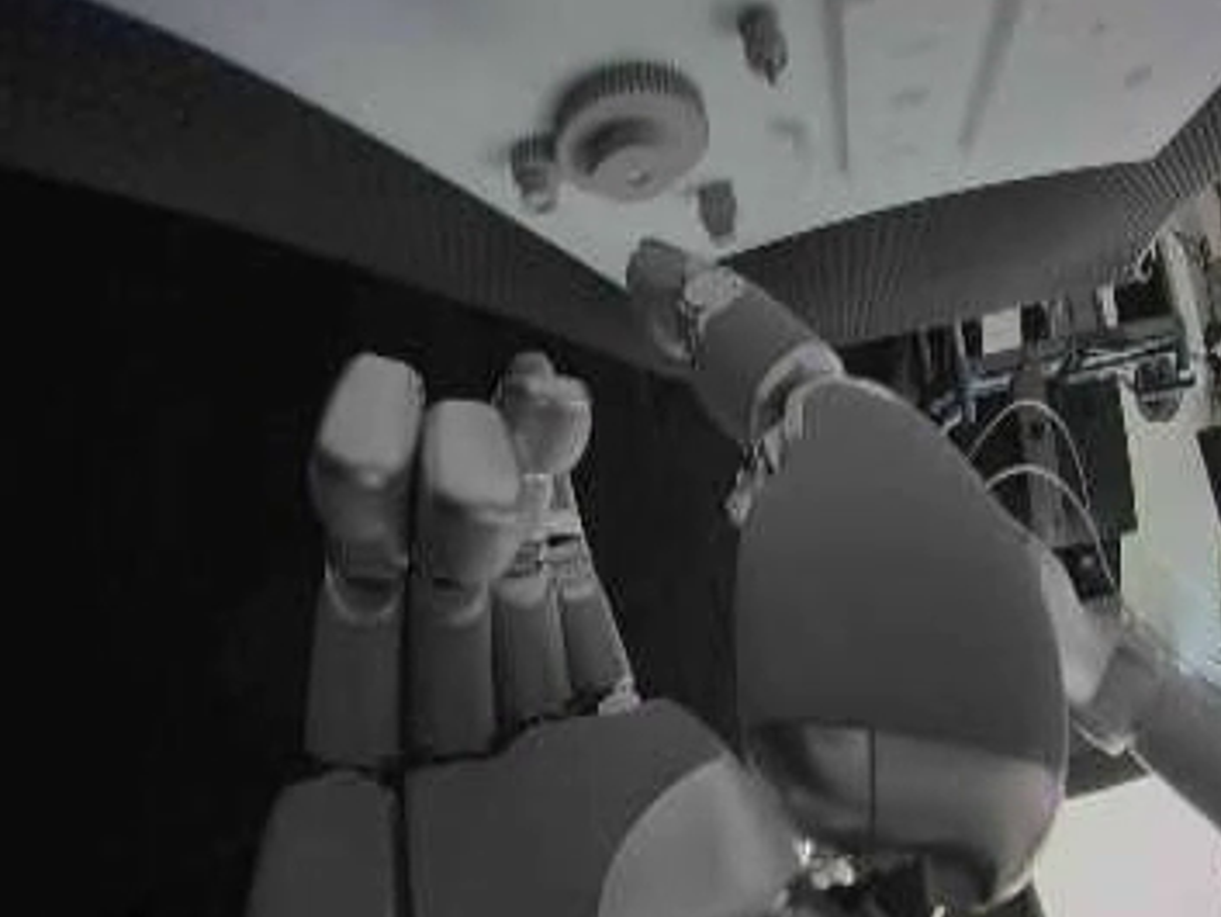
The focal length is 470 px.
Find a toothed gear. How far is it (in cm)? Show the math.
Location: (620, 129)
Opposite edges: (631, 64), (631, 198)
Span in pixels = 198 - 64 = 134 px
Real span ≈ 4.5 cm
Distance = focal length × real span / span in pixels = 470 × 4.5 / 134 = 15.8 cm
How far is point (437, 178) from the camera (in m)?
0.182
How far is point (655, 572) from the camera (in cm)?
138.9
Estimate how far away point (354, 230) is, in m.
0.202
